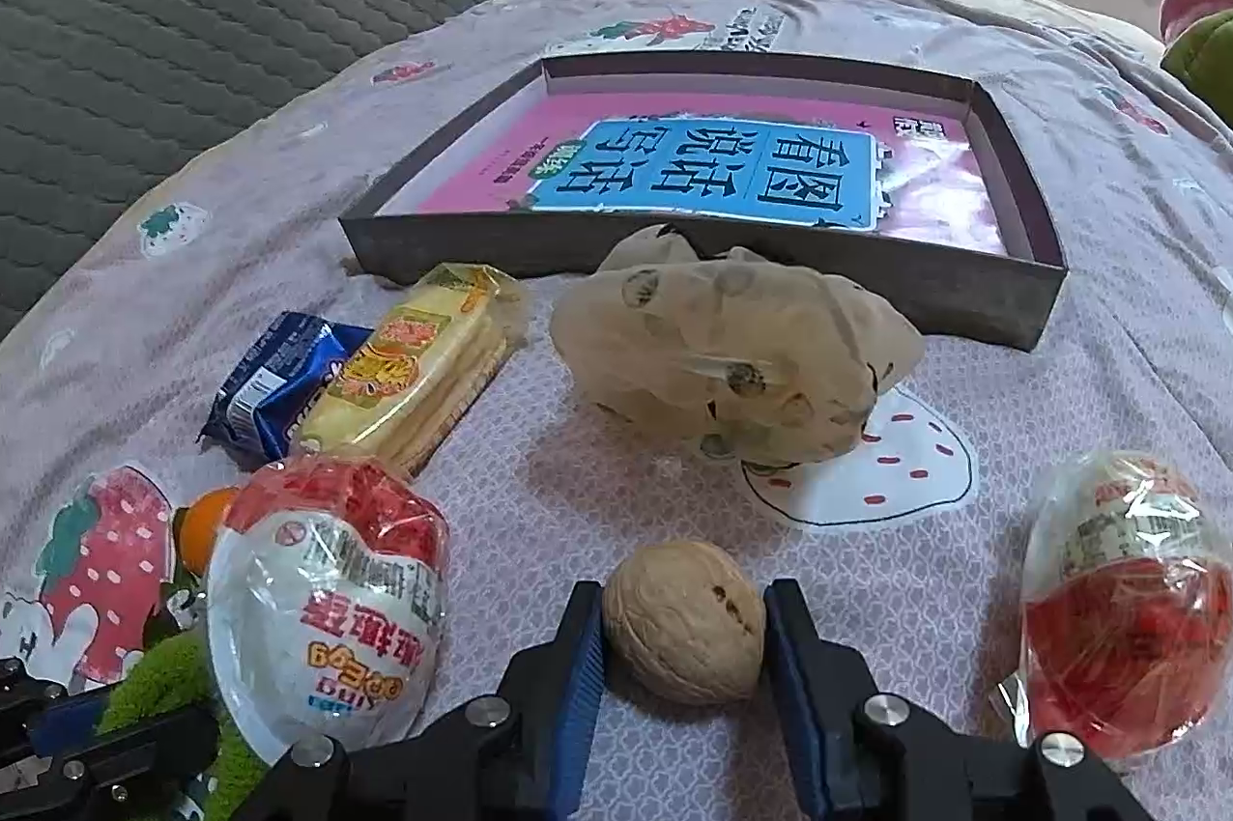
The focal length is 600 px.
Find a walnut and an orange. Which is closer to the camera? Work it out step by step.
Walnut: at (681, 613), depth ≈ 10.3 cm
Orange: at (203, 518), depth ≈ 12.5 cm
Comparison: 10.3 < 12.5
Closer to the camera: walnut
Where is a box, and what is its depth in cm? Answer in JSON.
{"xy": [965, 256], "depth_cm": 17.2}
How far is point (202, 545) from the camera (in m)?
0.123
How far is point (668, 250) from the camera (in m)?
0.130
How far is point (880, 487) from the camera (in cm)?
14.3
